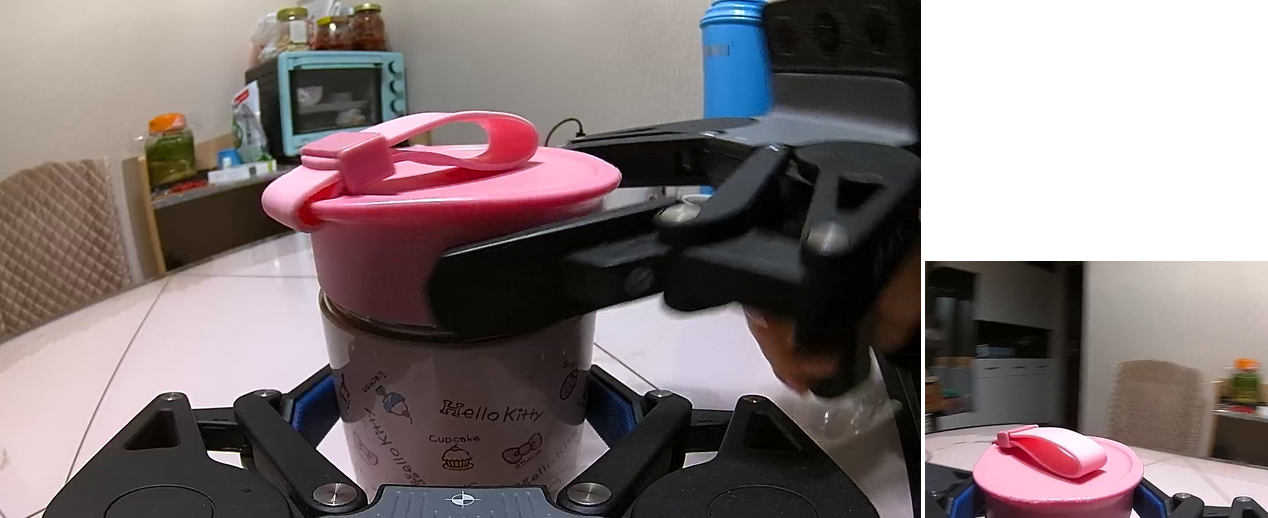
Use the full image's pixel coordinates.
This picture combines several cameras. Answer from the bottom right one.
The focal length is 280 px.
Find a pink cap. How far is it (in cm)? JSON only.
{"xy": [1057, 492], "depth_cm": 10.6}
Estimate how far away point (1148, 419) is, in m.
1.207
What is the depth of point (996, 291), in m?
2.402
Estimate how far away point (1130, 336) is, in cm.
136.2
